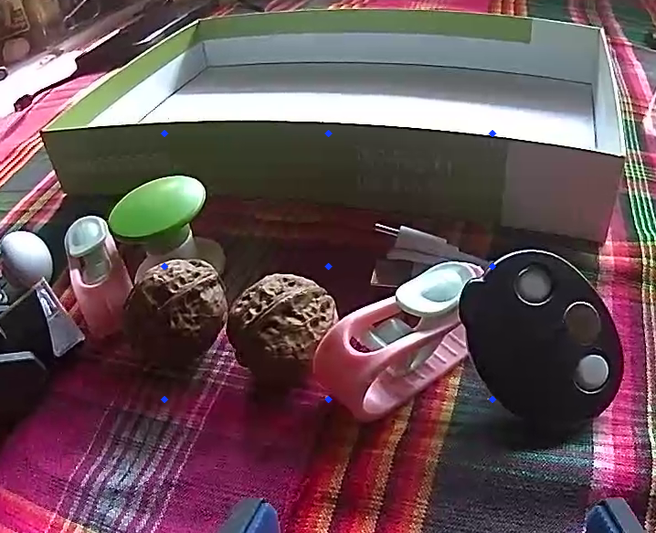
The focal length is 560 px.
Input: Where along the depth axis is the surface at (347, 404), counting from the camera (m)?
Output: I'd say 0.133m.
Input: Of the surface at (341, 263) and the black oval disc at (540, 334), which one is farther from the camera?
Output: The surface at (341, 263) is further.
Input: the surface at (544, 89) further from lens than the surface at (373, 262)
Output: yes
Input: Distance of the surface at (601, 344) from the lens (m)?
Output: That's 0.126m.
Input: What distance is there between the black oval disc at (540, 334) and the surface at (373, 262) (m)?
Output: ~0.069m
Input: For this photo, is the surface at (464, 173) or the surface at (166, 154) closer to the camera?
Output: The surface at (464, 173) is closer to the camera.
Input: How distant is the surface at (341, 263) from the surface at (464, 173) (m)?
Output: Estimated: 0.050m.
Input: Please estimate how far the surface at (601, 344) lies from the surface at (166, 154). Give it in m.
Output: Looks like 0.172m.
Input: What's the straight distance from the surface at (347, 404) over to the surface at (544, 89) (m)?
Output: I'd say 0.218m.
